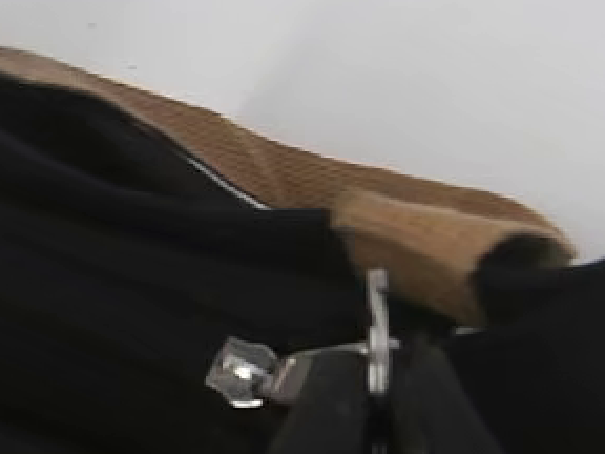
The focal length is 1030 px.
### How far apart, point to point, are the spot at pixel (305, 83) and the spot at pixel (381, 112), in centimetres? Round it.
approximately 3 centimetres

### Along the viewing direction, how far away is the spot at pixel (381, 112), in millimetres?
approximately 371 millimetres

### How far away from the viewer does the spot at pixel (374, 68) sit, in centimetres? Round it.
approximately 38 centimetres

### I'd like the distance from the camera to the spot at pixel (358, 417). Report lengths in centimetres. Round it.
approximately 10 centimetres

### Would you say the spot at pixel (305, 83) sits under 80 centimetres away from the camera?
yes

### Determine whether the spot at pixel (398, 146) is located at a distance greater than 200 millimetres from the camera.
yes

